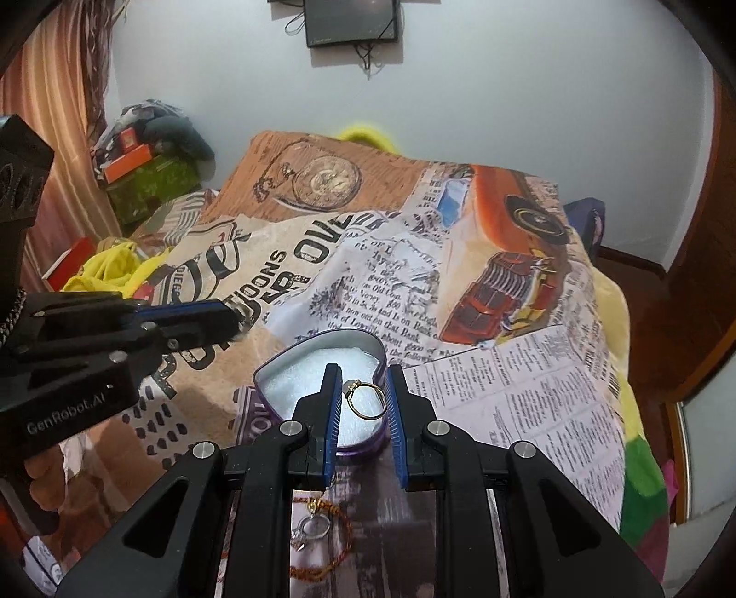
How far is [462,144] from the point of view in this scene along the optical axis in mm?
1099

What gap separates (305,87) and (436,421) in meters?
1.451

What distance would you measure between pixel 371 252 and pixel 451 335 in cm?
11.9

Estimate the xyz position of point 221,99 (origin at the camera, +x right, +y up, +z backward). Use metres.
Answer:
(-0.736, 1.099, -1.098)

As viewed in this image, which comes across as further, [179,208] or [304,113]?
[304,113]

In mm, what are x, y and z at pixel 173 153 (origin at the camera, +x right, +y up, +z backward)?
(-1033, 836, -1170)

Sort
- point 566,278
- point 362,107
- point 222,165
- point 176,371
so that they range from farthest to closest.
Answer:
point 222,165 → point 362,107 → point 566,278 → point 176,371

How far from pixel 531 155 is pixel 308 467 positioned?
57.68 inches

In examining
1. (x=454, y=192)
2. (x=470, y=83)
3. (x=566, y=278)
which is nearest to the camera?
(x=566, y=278)

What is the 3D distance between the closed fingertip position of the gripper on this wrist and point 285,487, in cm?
7.3

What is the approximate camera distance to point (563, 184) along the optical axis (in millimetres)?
1058

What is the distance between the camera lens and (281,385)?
203 millimetres

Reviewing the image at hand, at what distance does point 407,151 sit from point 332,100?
0.435 m

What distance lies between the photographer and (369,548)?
0.121 meters

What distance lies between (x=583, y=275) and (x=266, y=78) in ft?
4.888

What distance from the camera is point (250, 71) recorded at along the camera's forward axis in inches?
38.65

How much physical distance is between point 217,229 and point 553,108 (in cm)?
139.9

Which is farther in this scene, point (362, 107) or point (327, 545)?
point (362, 107)

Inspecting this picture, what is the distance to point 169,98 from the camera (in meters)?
1.074

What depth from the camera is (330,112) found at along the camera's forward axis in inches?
44.03

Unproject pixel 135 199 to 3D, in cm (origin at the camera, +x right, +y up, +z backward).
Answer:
(-122.5, 56.9, -111.6)

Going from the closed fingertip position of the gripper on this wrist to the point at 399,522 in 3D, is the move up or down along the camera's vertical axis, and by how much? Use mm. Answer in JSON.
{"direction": "down", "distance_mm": 96}

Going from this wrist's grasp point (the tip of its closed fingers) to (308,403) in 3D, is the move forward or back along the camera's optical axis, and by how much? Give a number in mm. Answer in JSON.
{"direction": "back", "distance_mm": 35}

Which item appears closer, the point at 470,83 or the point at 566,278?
the point at 566,278

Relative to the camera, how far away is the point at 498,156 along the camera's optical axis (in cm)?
108.5

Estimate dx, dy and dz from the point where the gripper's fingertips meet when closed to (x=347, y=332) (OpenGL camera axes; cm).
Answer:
(-1.1, 1.4, -9.8)

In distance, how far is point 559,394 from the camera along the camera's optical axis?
7.23 inches
